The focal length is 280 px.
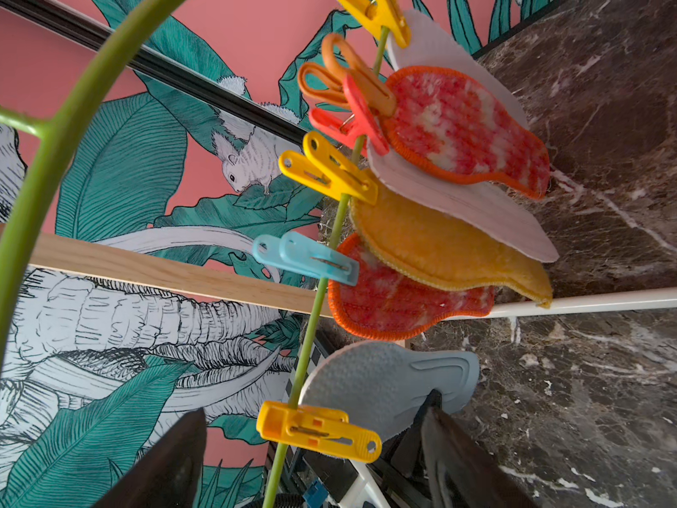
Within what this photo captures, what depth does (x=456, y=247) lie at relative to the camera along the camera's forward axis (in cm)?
19.3

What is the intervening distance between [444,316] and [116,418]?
66.2 centimetres

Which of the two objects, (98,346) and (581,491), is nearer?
(581,491)

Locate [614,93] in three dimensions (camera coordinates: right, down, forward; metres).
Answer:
(0.256, -0.140, 0.297)

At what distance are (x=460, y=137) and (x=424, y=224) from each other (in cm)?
7.4

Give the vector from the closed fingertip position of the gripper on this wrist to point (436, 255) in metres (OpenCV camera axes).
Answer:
(0.068, -0.052, 0.088)

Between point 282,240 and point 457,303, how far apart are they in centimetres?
16.6

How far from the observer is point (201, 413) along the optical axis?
89 millimetres

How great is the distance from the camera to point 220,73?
0.588 metres

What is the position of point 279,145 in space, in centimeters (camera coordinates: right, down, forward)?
(-15.6, -26.2, 73.4)

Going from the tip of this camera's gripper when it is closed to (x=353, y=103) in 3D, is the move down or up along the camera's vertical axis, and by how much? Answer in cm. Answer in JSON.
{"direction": "up", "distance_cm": 12.4}

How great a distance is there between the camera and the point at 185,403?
595 millimetres

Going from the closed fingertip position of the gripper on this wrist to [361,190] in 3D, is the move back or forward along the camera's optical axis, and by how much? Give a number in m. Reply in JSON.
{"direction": "forward", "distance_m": 0.062}

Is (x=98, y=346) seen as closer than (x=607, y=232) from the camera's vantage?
No

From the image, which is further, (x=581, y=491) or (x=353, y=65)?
(x=581, y=491)

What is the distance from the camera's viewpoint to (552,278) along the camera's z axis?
11.85 inches

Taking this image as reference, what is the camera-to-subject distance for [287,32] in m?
0.484

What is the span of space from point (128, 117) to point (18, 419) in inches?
22.15

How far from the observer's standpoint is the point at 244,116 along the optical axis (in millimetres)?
669

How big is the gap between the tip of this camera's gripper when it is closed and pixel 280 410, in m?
0.034

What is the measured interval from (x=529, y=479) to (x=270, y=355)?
0.557 metres

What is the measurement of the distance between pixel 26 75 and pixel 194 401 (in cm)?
66.8

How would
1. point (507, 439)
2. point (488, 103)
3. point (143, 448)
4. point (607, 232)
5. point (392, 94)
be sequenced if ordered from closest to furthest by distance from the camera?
point (392, 94), point (488, 103), point (607, 232), point (507, 439), point (143, 448)

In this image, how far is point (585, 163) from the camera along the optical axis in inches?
11.91

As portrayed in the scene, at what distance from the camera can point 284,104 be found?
66.1 cm

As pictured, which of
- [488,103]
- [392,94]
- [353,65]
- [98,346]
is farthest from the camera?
[98,346]

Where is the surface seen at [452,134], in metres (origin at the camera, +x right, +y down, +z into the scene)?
(0.076, -0.075, 0.204)
